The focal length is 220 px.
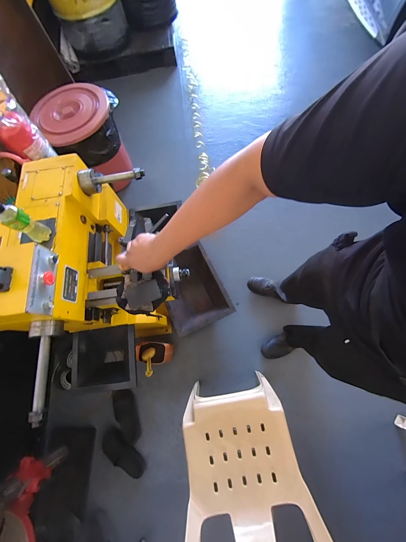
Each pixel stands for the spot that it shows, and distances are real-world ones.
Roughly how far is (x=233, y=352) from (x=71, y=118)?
168.7cm

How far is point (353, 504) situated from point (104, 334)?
1371 mm

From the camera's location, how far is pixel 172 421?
1.134 meters

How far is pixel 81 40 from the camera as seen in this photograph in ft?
6.184

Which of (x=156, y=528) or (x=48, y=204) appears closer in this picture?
(x=48, y=204)

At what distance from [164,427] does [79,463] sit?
42.1cm

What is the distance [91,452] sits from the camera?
1.104 meters

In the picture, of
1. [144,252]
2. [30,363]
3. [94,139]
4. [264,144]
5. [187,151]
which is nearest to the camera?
[264,144]

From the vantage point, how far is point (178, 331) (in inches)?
46.20

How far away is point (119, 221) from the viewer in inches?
41.67

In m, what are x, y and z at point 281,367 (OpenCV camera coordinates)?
(0.431, 0.530, 1.184)

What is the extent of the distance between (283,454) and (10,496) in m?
1.009

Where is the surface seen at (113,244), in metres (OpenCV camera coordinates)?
(-0.443, -0.131, 1.066)

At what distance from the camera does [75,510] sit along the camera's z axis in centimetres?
98.3

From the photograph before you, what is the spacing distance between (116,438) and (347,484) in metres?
1.119

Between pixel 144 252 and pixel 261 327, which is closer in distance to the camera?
pixel 144 252

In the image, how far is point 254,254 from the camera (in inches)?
53.11

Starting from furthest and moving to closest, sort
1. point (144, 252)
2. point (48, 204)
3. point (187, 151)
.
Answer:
point (187, 151) → point (48, 204) → point (144, 252)

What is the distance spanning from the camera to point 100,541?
1.001 metres

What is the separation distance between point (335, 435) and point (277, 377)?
355 millimetres

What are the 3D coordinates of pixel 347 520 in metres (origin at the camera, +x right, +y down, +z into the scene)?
(0.636, 1.102, 0.952)

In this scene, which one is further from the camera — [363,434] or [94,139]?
[94,139]

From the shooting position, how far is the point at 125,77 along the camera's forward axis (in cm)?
213.8
